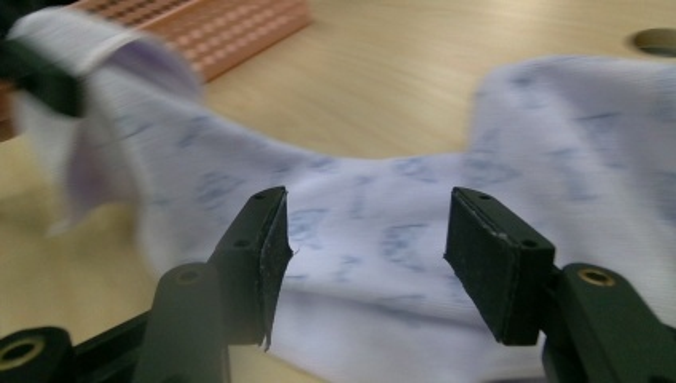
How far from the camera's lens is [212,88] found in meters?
0.393

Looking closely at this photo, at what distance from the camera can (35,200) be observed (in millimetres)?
319

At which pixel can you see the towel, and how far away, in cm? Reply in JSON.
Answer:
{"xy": [383, 240], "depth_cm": 21.1}

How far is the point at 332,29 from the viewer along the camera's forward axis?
0.433m

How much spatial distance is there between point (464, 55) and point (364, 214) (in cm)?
21.3

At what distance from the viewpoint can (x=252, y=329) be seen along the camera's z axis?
7.1cm

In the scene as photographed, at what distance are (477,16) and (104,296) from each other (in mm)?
433

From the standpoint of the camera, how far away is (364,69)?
0.355 m

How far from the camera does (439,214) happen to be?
8.34 inches

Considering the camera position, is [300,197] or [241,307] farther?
[300,197]

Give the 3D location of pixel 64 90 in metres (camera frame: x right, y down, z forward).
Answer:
(-0.133, -0.049, 0.168)

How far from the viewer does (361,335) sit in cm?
18.2

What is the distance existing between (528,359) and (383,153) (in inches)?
6.43

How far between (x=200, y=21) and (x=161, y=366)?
401mm

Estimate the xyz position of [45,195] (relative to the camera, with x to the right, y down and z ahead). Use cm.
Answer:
(-27.2, 0.4, 32.0)

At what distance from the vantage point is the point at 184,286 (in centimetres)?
6.4

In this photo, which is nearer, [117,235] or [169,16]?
[117,235]

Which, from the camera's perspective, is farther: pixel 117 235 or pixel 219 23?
pixel 219 23
